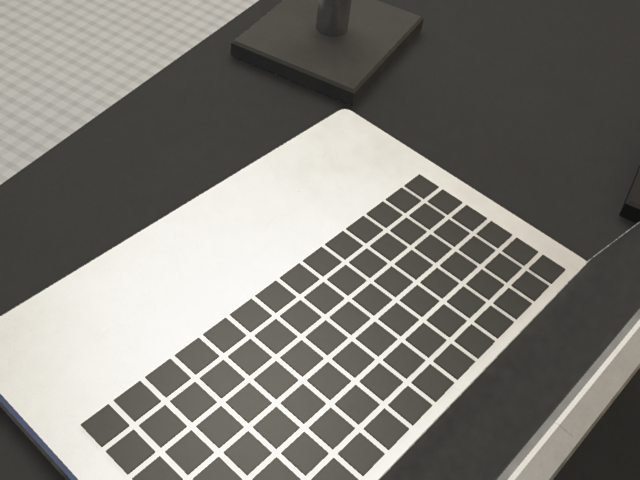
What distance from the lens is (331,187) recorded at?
1.639ft

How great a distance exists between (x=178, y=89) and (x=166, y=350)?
23.7 cm

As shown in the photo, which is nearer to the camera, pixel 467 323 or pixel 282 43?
pixel 467 323

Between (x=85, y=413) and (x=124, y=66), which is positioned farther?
(x=124, y=66)

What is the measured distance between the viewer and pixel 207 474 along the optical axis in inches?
14.16

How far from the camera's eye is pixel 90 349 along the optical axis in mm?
400

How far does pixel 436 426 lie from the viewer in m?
0.361

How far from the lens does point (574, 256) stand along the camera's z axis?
47.9 cm

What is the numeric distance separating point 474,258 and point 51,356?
0.242 metres

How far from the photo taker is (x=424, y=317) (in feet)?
1.429

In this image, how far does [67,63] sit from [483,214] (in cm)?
171.2

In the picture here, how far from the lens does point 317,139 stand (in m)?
0.530

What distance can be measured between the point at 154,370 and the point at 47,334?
6.0 cm

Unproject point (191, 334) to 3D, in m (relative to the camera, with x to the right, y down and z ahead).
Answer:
(-0.067, 0.049, 0.412)

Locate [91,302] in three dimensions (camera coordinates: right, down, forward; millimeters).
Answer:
(-122, 33, 420)

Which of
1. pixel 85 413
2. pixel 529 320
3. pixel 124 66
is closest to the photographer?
pixel 85 413

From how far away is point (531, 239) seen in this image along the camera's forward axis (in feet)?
1.593

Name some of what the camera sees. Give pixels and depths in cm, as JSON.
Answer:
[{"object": "laptop", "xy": [326, 331], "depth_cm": 42.1}]
